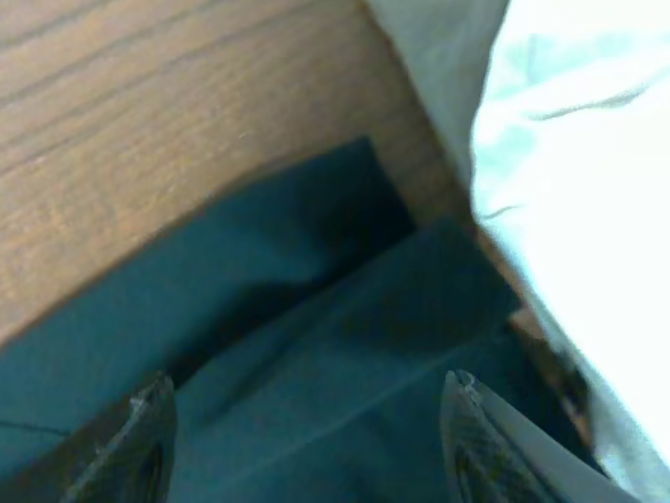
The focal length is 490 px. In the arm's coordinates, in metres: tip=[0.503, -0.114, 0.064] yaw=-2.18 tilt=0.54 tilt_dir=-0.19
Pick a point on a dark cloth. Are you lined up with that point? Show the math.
Dark cloth: at (306, 309)
Spot straight below the gripper: (356, 348)
Error right in the picture ≈ -0.018 m
Error up in the picture ≈ 0.012 m
Picture right, in the arm's axes = (cos(yaw), sin(yaw)) = (cos(-2.18), sin(-2.18)) = (-0.572, -0.820)
Picture up, in the arm's axes = (-sin(yaw), cos(yaw)) = (0.820, -0.572)
Move = error right × picture right + error up × picture up = -0.018 × (-0.572, -0.820) + 0.012 × (0.820, -0.572) = (0.020, 0.008) m
New position = tip + move = (0.503, -0.114) + (0.020, 0.008) = (0.523, -0.106) m
Length of the move = √(0.020² + 0.008²) = 0.022 m
Lined up (within 0.02 m)? 0.022 ≥ 0.02, so no
